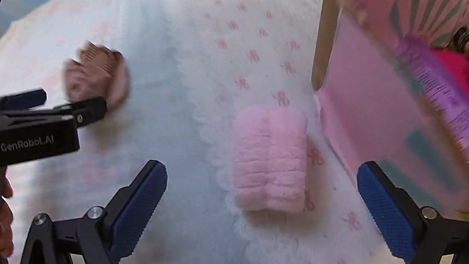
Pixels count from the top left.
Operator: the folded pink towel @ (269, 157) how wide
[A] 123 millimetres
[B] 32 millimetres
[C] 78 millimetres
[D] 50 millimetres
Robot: D
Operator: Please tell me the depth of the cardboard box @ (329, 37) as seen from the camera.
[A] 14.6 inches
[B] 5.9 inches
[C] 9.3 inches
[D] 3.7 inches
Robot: B
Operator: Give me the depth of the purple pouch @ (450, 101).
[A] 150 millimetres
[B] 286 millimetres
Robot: A
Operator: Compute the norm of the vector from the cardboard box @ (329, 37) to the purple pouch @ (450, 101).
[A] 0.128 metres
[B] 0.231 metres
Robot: A
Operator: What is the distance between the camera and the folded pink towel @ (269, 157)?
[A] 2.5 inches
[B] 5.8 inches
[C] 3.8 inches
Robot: B
